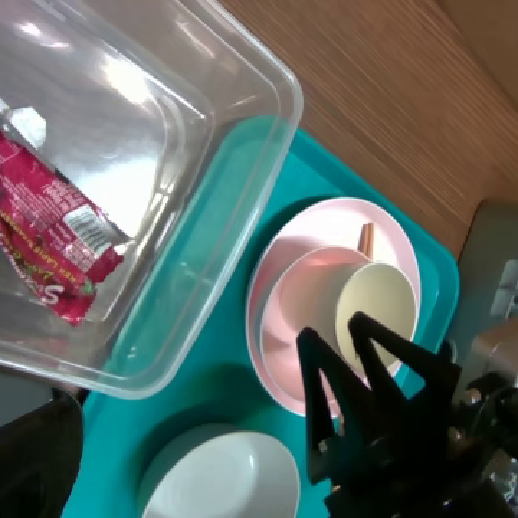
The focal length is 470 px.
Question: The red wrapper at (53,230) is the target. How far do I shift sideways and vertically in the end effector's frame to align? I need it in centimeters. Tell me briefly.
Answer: Move 14 centimeters to the left and 3 centimeters down.

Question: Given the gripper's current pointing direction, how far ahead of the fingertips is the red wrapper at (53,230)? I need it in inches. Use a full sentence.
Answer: The approach-axis offset between the TCP and the red wrapper at (53,230) is 7 inches.

